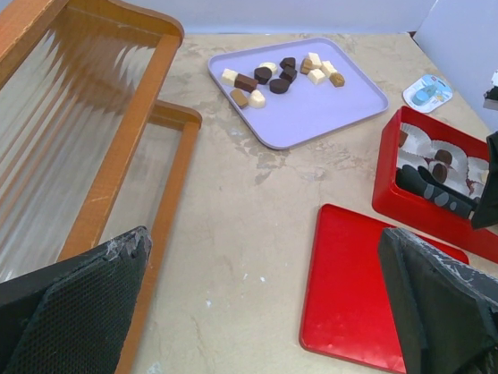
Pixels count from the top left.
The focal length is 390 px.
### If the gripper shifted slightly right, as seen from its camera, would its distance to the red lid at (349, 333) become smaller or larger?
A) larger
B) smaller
B

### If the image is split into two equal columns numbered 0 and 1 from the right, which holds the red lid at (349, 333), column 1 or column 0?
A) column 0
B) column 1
A

